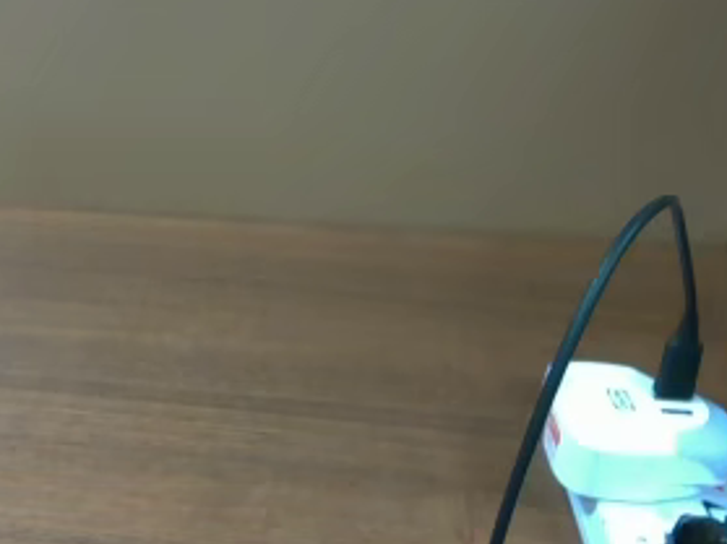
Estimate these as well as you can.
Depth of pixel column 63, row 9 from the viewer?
56.6 centimetres
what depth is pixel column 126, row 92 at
59.5 centimetres
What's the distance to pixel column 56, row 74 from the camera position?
58.7 centimetres
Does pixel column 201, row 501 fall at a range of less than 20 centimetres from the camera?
no
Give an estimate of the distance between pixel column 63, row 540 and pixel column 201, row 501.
6.1 centimetres
